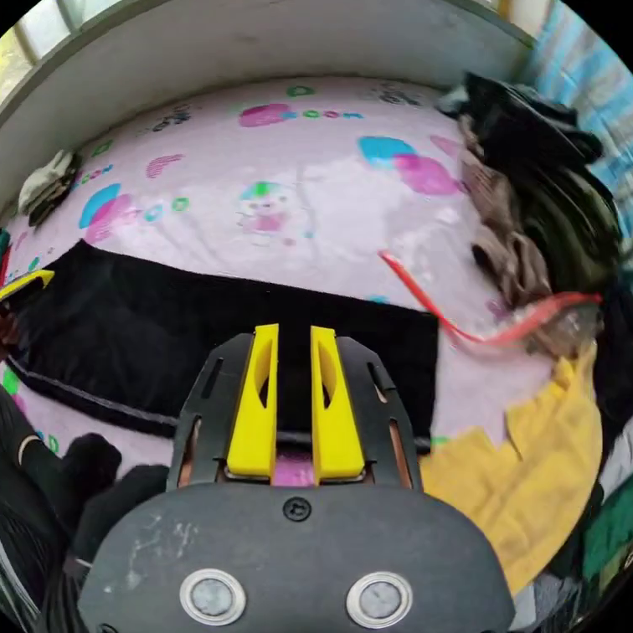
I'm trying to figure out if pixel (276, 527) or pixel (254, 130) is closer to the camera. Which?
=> pixel (276, 527)
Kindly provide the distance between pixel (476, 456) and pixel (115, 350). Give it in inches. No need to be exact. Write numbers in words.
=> twenty-two inches
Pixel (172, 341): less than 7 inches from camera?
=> no
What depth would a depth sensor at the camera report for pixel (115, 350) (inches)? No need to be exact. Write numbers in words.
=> eleven inches
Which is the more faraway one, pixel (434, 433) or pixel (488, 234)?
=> pixel (488, 234)
